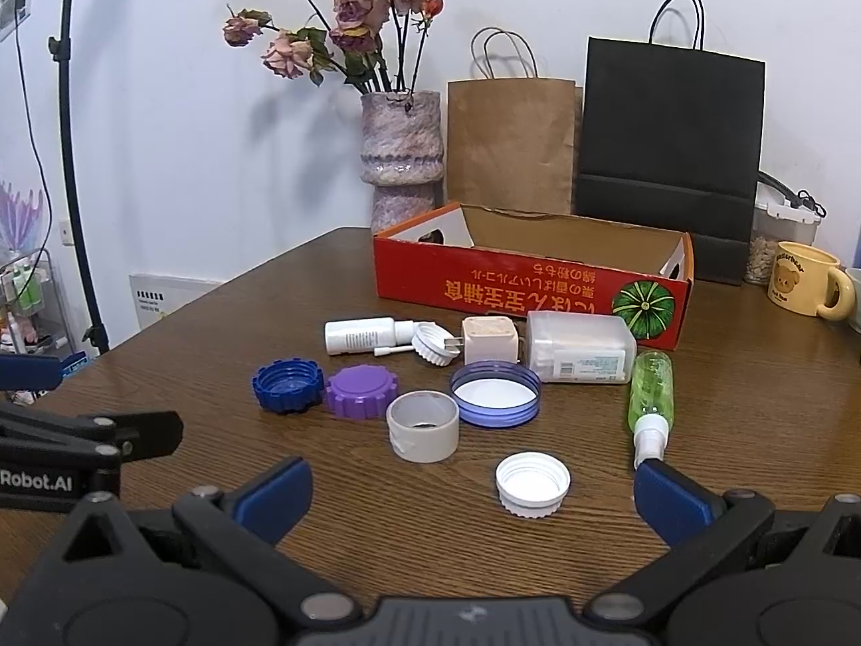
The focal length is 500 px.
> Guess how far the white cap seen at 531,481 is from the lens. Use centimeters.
26.7 centimeters.
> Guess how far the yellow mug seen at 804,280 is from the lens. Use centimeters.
53.6 centimeters.
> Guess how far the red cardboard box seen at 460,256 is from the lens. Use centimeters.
49.0 centimeters.
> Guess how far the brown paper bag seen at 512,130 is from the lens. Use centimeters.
69.9 centimeters.
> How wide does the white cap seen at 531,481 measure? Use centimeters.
4.0 centimeters.
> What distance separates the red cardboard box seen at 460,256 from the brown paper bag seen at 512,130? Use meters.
0.325 meters.
